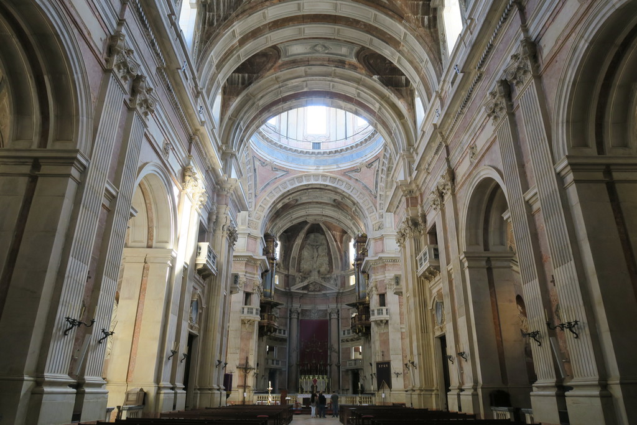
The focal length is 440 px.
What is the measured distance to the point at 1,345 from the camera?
5.92 meters

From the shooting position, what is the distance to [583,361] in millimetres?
6504

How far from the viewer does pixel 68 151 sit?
22.7ft

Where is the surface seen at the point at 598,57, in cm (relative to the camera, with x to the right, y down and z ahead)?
(438, -242, 691)

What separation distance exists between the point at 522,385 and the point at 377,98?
12.3m

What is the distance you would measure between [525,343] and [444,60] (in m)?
8.57

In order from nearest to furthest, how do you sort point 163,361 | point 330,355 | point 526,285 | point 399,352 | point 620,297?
point 620,297
point 526,285
point 163,361
point 399,352
point 330,355

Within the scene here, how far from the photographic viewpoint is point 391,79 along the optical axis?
17.9 meters

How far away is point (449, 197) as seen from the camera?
1305 centimetres

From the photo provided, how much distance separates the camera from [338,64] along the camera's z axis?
59.6ft

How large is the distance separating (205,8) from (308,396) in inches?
968

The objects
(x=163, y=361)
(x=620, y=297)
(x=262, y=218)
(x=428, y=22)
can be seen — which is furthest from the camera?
(x=262, y=218)

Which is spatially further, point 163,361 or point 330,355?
point 330,355

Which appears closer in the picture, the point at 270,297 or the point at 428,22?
the point at 428,22

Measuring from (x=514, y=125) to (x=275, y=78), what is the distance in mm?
11479

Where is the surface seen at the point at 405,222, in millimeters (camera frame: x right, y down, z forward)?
(3322, 381, 16922)

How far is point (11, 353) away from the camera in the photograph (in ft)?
19.4

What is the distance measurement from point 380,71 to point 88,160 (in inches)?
520

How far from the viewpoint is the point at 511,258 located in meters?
11.6

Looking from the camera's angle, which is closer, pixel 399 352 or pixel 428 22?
pixel 428 22

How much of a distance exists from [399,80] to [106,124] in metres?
12.9

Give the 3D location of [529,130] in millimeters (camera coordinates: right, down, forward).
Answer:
(3938, -1520, 8242)

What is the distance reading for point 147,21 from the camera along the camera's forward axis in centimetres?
953
